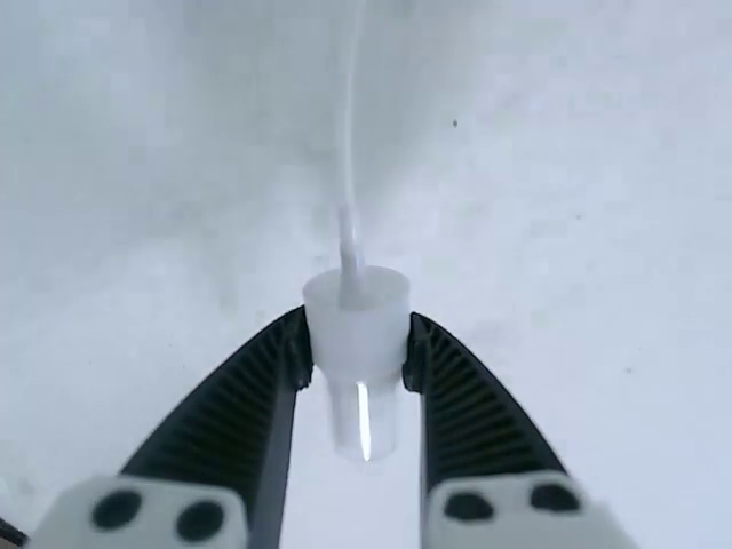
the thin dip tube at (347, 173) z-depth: 6.6 inches.
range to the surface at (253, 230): 6.9 inches.
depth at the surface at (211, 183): 6.5 inches.
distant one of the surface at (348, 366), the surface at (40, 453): The surface at (40, 453).
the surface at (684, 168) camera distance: 7.3 inches.
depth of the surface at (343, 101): 6.2 inches.
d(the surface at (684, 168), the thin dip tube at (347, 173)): 4.8 inches.
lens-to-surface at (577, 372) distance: 9.0 inches.
